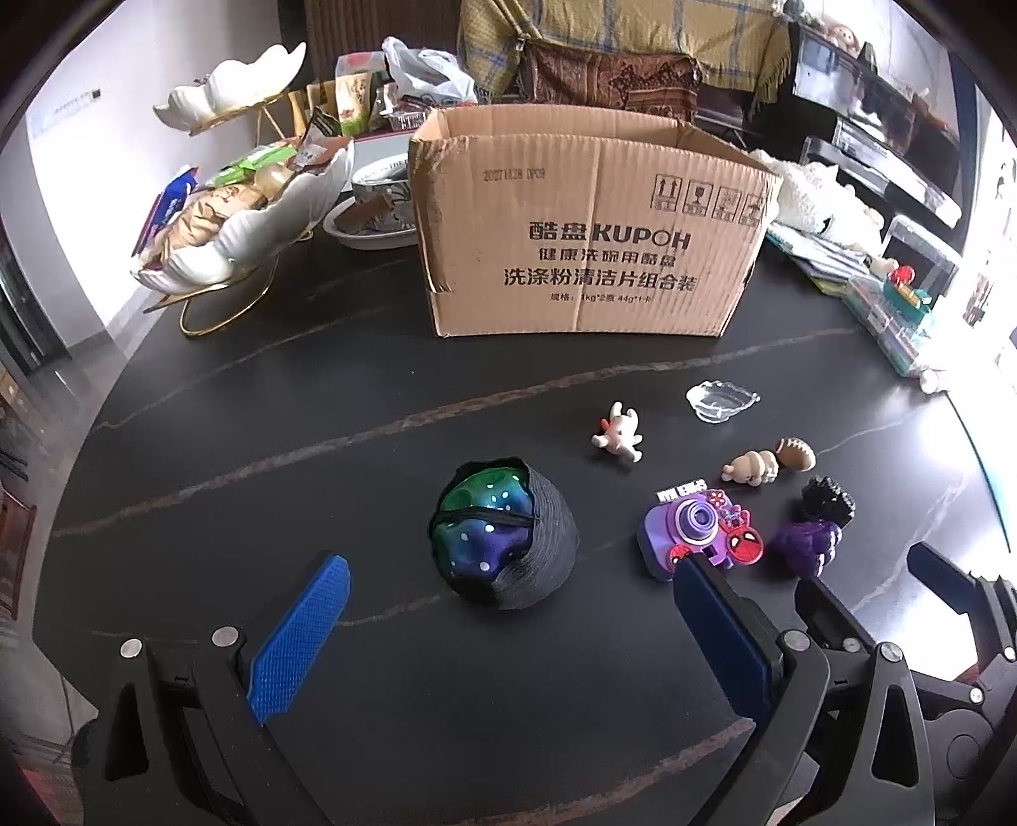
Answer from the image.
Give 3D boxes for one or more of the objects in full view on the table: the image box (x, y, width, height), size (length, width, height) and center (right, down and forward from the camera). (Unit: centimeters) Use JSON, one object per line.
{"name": "beige toy figurine", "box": [721, 450, 58, 37], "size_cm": [3.3, 1.8, 2.0], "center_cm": [14.6, 3.4, 20.5]}
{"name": "white toy figurine", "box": [592, 402, 51, 61], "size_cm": [3.7, 2.8, 1.7], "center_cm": [6.8, 1.1, 22.8]}
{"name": "clear plastic dish", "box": [686, 381, 75, 43], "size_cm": [5.7, 2.1, 1.8], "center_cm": [14.4, -0.8, 24.0]}

